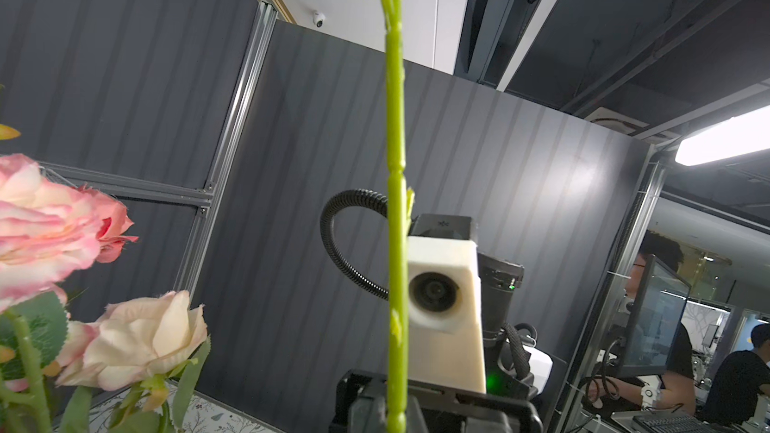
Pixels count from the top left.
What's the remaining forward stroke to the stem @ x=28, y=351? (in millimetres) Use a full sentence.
The gripper's remaining advance to be level with the stem @ x=28, y=351 is 44 mm.
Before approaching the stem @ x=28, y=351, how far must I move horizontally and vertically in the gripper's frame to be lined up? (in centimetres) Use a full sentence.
The alignment correction needed for the stem @ x=28, y=351 in the gripper's own frame is 16.8 cm to the left and 2.1 cm down.
